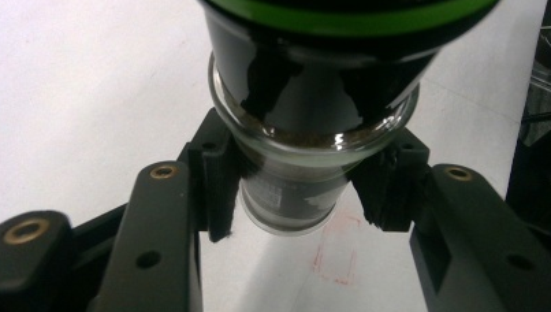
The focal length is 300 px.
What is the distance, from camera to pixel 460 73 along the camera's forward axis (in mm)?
270

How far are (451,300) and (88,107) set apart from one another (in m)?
0.25

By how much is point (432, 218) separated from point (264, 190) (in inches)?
1.77

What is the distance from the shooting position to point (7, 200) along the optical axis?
19.3 cm

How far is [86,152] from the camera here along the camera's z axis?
0.21 metres

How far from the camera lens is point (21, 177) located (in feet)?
0.66

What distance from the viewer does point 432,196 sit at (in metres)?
0.07

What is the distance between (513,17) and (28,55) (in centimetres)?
46.3

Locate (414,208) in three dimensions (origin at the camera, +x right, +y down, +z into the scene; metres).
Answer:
(0.036, 0.013, 0.076)

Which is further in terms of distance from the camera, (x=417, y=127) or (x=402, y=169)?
(x=417, y=127)

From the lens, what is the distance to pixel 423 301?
0.19m

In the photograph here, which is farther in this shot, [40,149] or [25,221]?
[40,149]

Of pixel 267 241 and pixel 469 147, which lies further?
pixel 469 147

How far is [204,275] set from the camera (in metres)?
0.18

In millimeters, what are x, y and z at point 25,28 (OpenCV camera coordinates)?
(-213, -109, 250)

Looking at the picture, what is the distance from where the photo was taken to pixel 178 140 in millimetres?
220

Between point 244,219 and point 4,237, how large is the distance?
0.15 m

